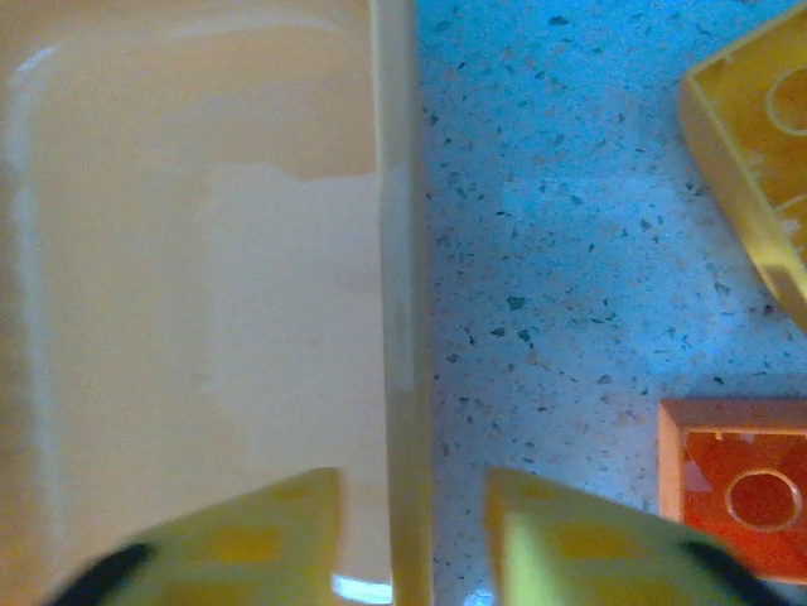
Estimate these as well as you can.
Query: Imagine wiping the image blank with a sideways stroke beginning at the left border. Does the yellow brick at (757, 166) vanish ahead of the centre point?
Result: No.
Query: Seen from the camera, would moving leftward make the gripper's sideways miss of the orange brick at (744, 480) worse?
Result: Yes.
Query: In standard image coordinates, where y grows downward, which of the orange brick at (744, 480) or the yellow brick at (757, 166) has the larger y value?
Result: The orange brick.
